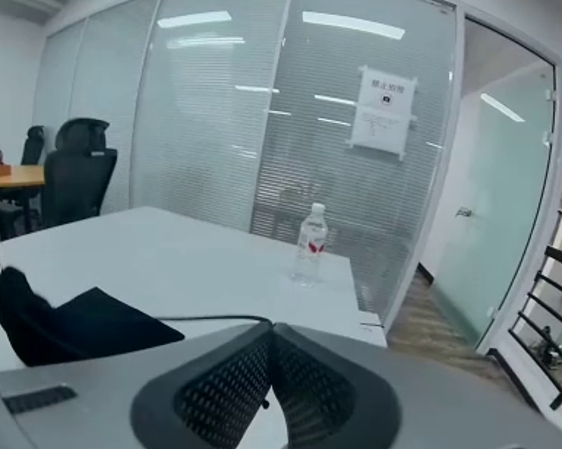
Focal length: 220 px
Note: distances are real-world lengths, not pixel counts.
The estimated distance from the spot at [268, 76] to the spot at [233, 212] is 3.0 feet.
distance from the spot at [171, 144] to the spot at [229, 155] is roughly 1.5 feet
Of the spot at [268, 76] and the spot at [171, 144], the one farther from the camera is the spot at [171, 144].
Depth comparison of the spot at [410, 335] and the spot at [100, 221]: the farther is the spot at [410, 335].
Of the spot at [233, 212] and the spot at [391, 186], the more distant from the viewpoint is the spot at [233, 212].
